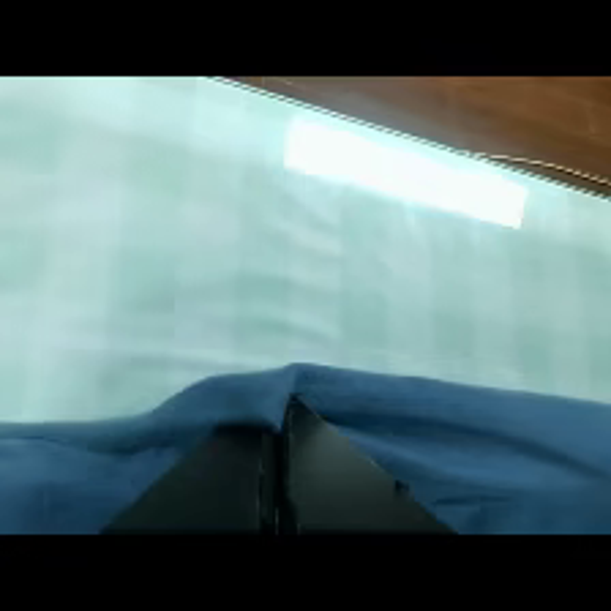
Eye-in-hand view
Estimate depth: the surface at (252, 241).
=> 45 centimetres
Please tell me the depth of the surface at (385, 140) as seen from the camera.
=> 53 centimetres
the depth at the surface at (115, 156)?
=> 43 centimetres
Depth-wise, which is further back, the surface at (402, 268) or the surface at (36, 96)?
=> the surface at (402, 268)
